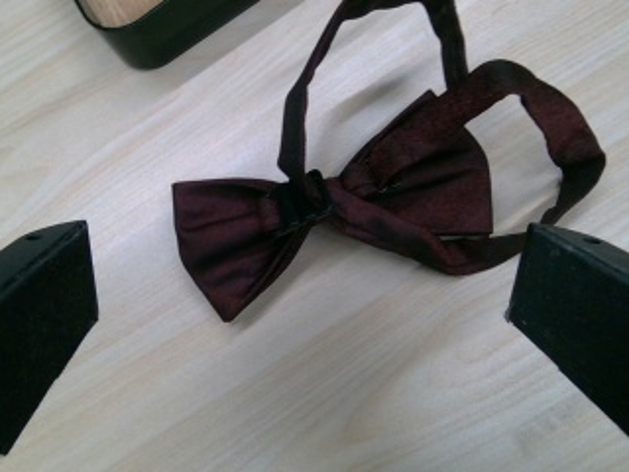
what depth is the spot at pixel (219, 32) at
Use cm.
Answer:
Its depth is about 19.5 centimetres.
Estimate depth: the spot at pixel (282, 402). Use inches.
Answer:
Maybe 6.3 inches.
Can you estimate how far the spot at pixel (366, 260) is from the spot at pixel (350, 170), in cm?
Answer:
I'd say 3.6 centimetres.
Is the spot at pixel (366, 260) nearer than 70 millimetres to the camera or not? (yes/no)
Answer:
no
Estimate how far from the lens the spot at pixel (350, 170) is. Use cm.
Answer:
Maybe 16.1 centimetres.
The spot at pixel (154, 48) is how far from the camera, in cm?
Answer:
It's 17.9 centimetres away.
